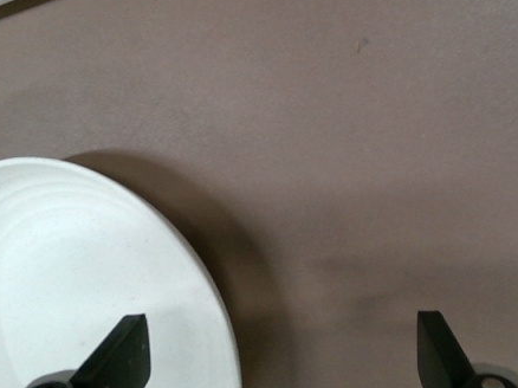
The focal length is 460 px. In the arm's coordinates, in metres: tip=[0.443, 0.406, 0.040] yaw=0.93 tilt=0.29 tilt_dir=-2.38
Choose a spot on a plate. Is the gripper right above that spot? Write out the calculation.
Plate: pixel (63, 282)
Spot straight below the gripper: (314, 283)
Offset right in the image ~ -0.128 m
Offset up in the image ~ -0.007 m
Image right, in the arm's axes = (cos(yaw), sin(yaw)) = (cos(0.93), sin(0.93)) = (0.598, 0.802)
Image up, in the arm's axes = (-sin(yaw), cos(yaw)) = (-0.802, 0.598)
Move = offset right * image right + offset up * image up = -0.128 * (0.598, 0.802) + (-0.007) * (-0.802, 0.598) = (-0.071, -0.107) m
Goal = tip + move = (0.443, 0.406) + (-0.071, -0.107) = (0.372, 0.299) m
Distance to move = sqrt((-0.071)**2 + (-0.107)**2) = 0.128 m
Lined up (within 0.02 m)? 0.128 >= 0.02, so no
